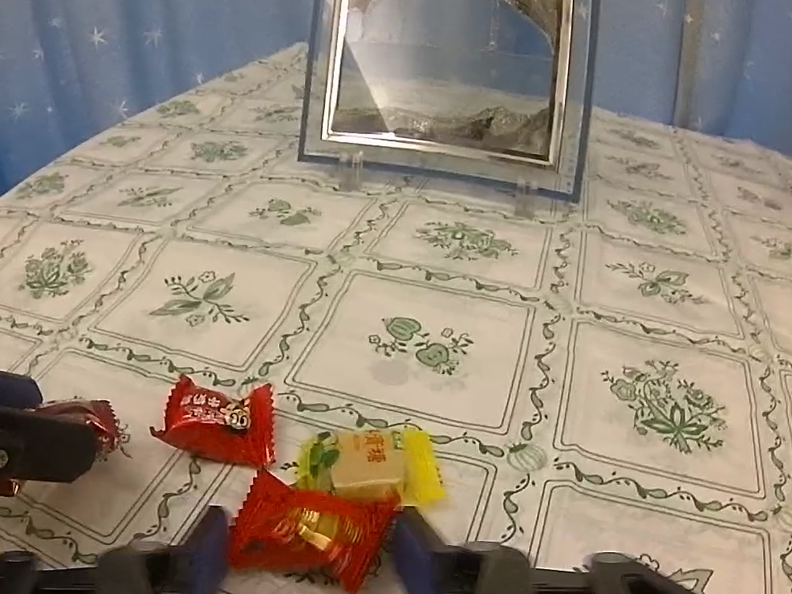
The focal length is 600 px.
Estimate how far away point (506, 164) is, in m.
0.314
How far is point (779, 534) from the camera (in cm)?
15.0
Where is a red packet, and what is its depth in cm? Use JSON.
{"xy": [208, 424], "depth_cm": 19.1}
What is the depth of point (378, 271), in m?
0.272
